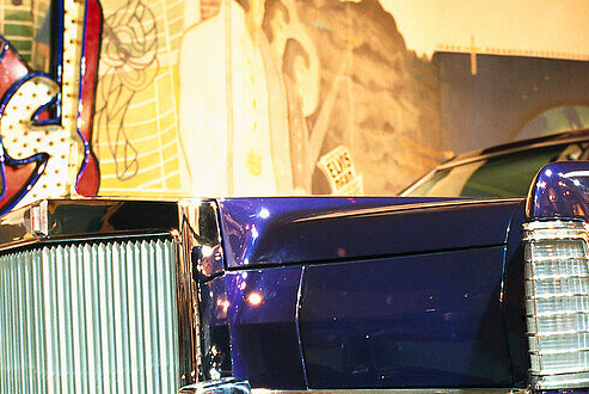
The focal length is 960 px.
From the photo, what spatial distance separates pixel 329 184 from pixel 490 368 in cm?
513

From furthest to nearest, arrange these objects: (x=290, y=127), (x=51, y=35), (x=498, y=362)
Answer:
(x=290, y=127) > (x=51, y=35) > (x=498, y=362)

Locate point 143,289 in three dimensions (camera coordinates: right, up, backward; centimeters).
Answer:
(-30, -18, -190)

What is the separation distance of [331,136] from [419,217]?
505 centimetres

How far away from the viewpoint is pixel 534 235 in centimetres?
156

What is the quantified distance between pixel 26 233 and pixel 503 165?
5.78ft

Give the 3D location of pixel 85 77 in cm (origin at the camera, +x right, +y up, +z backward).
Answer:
(-114, 65, -533)

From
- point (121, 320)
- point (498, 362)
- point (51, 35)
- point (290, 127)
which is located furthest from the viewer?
point (290, 127)

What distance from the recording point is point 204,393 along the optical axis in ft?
5.88

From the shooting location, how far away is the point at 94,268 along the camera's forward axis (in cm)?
195

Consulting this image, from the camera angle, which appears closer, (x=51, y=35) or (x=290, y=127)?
(x=51, y=35)

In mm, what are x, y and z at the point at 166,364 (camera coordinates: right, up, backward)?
(-250, -329, -1866)

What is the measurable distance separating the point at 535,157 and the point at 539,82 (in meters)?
5.20

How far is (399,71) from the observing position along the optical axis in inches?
293

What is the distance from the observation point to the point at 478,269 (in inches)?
65.8

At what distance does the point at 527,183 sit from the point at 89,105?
289 cm

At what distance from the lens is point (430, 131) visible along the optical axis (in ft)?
25.2

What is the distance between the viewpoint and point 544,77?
27.0 ft

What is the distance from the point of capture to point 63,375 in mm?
1982

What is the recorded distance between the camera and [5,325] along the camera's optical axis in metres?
2.12

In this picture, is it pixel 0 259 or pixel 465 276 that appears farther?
pixel 0 259

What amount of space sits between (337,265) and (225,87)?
4.22 meters

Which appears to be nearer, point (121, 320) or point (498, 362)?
point (498, 362)
